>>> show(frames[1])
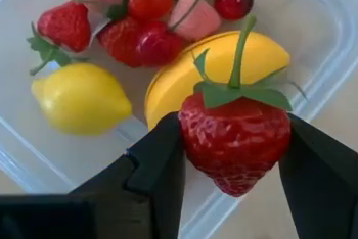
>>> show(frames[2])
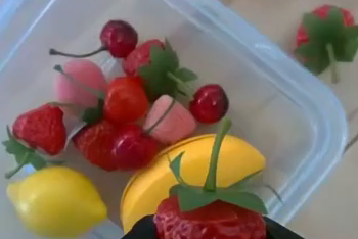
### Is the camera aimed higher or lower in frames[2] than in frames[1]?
higher

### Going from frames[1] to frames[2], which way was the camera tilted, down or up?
up

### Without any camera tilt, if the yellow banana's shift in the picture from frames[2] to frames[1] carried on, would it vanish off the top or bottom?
top

